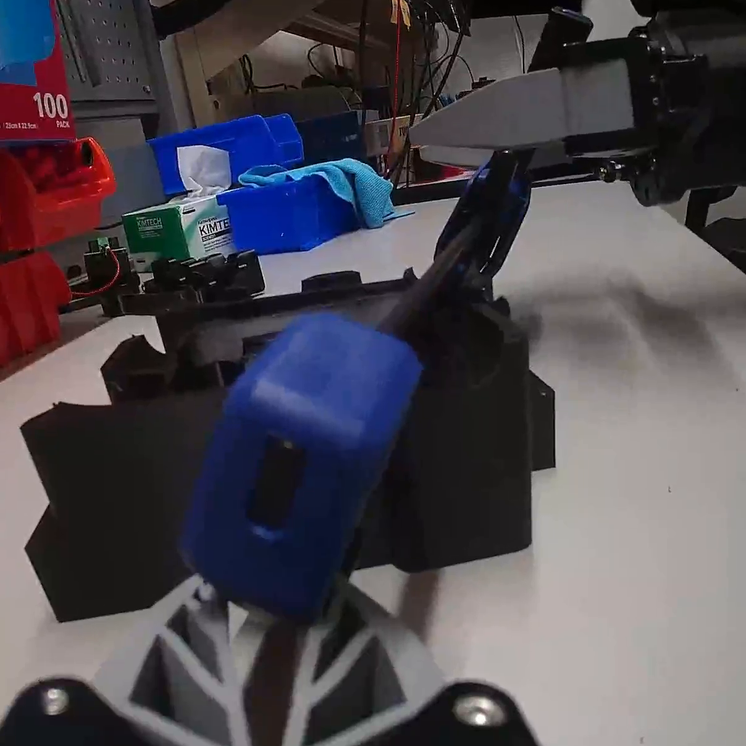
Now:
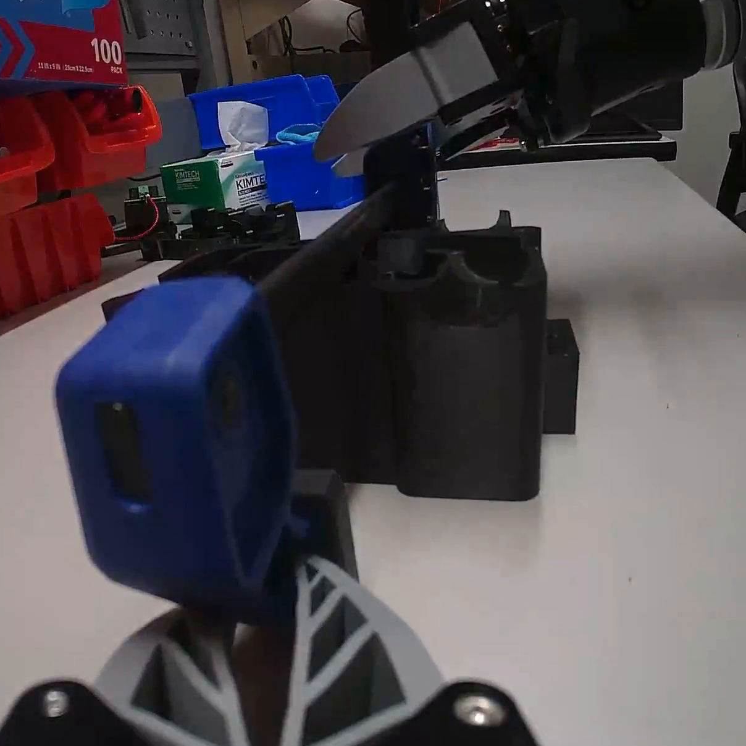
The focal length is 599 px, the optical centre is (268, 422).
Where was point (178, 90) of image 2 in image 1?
[137, 136]
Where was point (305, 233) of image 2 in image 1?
[270, 284]
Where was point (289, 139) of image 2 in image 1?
[252, 181]
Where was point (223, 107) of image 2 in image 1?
[183, 151]
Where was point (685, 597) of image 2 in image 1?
out of view
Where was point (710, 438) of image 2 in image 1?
[719, 527]
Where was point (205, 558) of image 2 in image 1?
moved
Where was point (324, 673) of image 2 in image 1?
on the gripper
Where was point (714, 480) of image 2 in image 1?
[728, 587]
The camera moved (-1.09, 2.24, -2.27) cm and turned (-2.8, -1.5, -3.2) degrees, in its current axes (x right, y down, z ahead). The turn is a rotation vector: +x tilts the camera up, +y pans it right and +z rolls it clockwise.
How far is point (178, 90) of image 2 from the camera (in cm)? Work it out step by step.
Same point in image 1: (137, 136)
Lens distortion: too large to triangulate
Depth: about 87.0 cm
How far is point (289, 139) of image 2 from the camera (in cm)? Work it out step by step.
Same point in image 1: (252, 181)
Lens distortion: small
Without the rotation = (252, 181) rotated by (2.8, 1.5, 3.2) degrees = (282, 146)
Parallax in x = 282 - 289 = -7 px, too small to triangulate
Depth: about 73.6 cm
